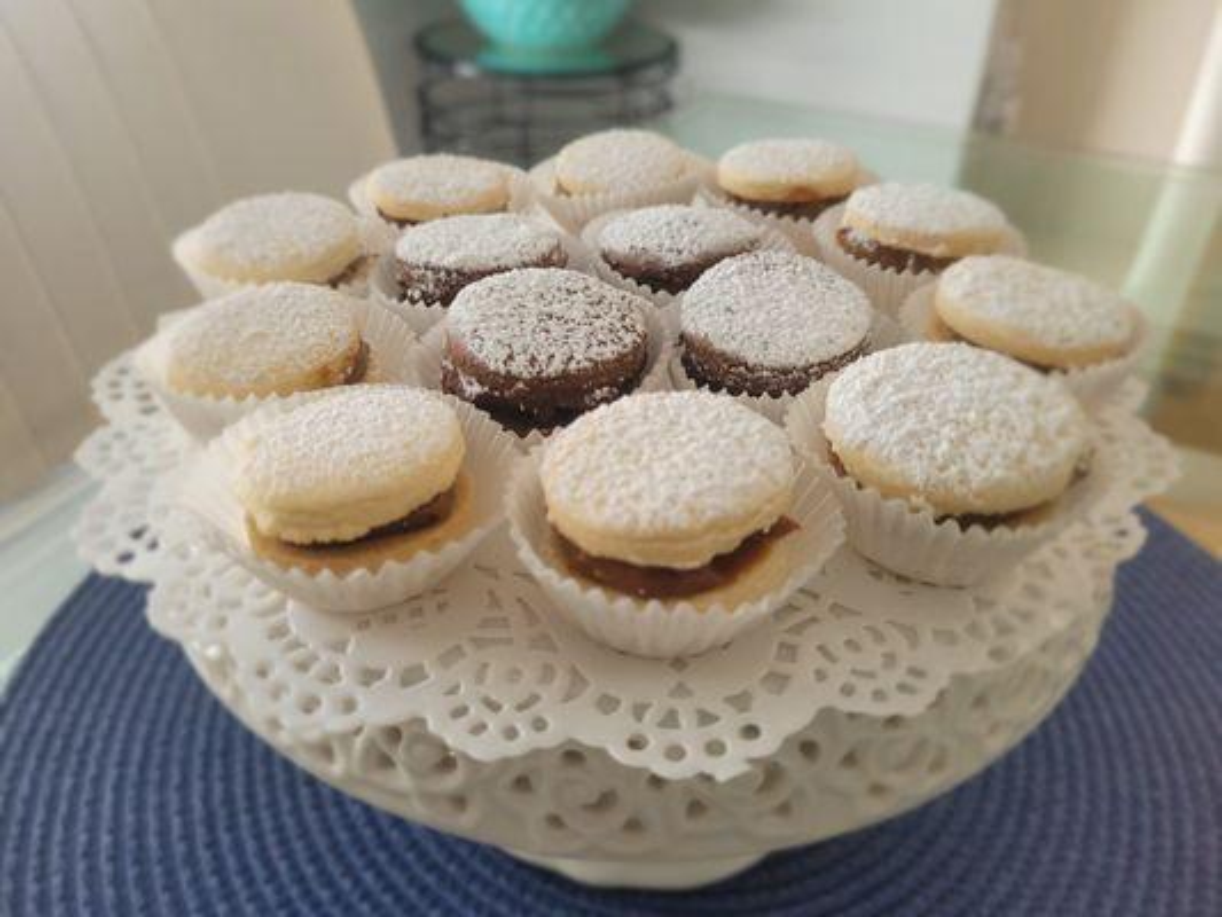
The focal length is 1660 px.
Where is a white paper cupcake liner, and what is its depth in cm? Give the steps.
Pixel: (367, 581)
Opposite edges: (175, 503), (500, 512)
Span in the image = √((500 - 175)² + (512 - 503)²) = 325 px
Physical span ≈ 7.0 cm
Distance from the camera = focal length × physical span / span in the image = 1660 × 7.0 / 325 = 35.8 cm
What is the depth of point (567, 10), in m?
0.708
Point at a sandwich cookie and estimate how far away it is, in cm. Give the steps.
Pixel: (668, 494)
Opposite edges: (546, 505), (794, 477)
Span in the image = √((794 - 546)² + (505 - 477)²) = 250 px
Physical span ≈ 5.1 cm
Distance from the camera = focal length × physical span / span in the image = 1660 × 5.1 / 250 = 33.9 cm
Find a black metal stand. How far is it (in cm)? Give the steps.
Pixel: (535, 90)
Opposite edges: (420, 99), (672, 76)
Span in the image = √((672 - 420)² + (99 - 76)²) = 253 px
Physical span ≈ 12.4 cm
Distance from the camera = focal length × physical span / span in the image = 1660 × 12.4 / 253 = 81.4 cm
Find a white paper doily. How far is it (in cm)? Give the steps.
Pixel: (567, 675)
Opposite edges: (81, 546), (1099, 610)
Span in the image = √((1099 - 81)² + (610 - 546)²) = 1020 px
Physical span ≈ 21.0 cm
Distance from the camera = focal length × physical span / span in the image = 1660 × 21.0 / 1020 = 34.2 cm
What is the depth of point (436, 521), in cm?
35.3
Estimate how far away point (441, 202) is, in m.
0.466
